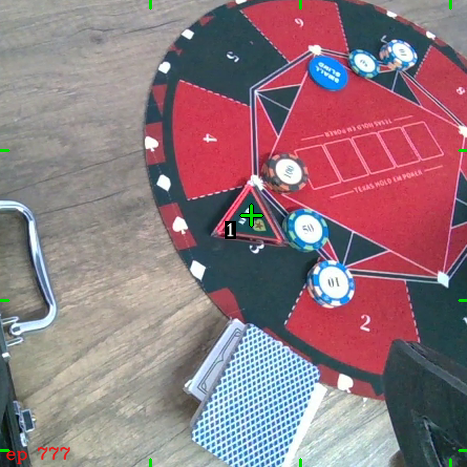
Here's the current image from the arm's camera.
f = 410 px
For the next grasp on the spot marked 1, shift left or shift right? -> right
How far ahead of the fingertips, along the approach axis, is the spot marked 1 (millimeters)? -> around 267 millimeters
